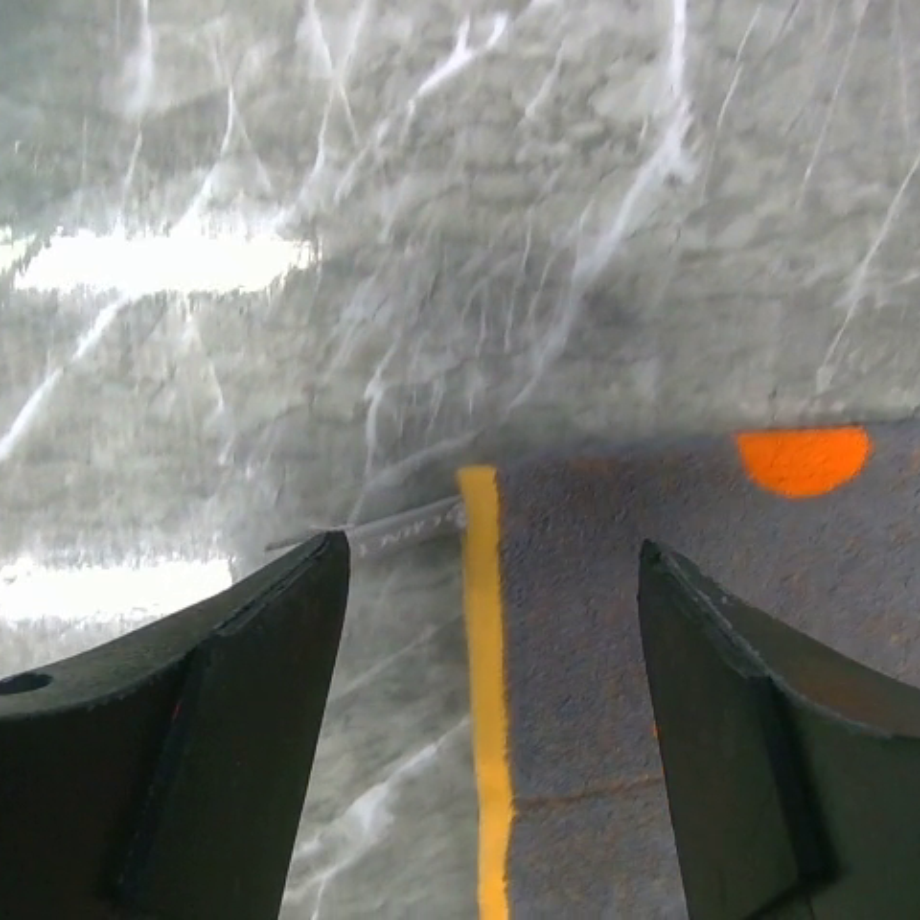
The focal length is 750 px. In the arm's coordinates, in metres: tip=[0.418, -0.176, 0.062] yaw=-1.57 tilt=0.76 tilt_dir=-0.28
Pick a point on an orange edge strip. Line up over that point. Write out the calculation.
Orange edge strip: pixel (478, 480)
Spot straight below the gripper: (453, 505)
Error right in the picture ≈ 0.007 m
Error up in the picture ≈ 0.006 m
Picture right, in the arm's axes = (cos(yaw), sin(yaw)) = (cos(-1.57), sin(-1.57)) = (0.001, -1.000)
Picture up, in the arm's axes = (-sin(yaw), cos(yaw)) = (1.000, 0.001)
Move = error right · picture right + error up · picture up = 0.007 · (0.001, -1.000) + 0.006 · (1.000, 0.001) = (0.006, -0.007) m
Target = tip + move = (0.418, -0.176) + (0.006, -0.007) = (0.424, -0.183) m
Distance to move = √(0.006² + (-0.007)²) = 0.009 m
Lined up before the move (within 0.02 m)? 0.009 < 0.02, so yes
